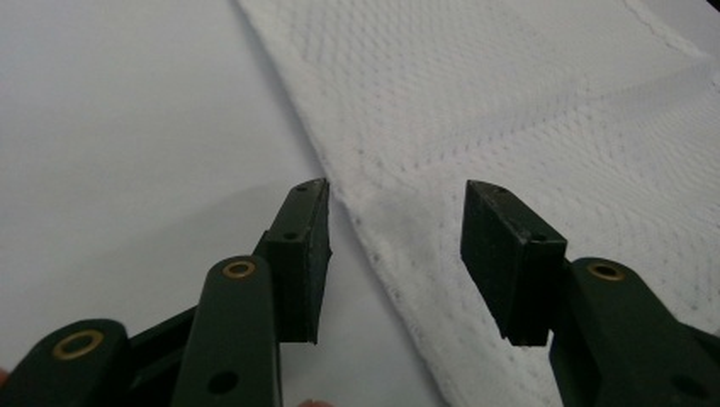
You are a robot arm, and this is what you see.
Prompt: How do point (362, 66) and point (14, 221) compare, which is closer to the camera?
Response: Point (14, 221) is nearer.

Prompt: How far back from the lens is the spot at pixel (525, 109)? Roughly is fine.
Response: It's roughly 177 mm from the lens.

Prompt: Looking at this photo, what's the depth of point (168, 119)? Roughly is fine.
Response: That's 126 mm.

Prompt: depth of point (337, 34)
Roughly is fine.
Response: I'd estimate 163 mm.

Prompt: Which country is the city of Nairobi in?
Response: Nairobi is in Kenya.

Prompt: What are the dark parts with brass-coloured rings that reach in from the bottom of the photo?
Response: They are the two jaws of a gripper.

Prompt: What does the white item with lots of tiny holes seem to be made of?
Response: It seems to be made of a mesh fabric.

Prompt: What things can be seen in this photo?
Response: A white mesh cloth item, a plain pale surface, a dark two-jawed gripper and what look like bits of fingertips at the bottom edge.

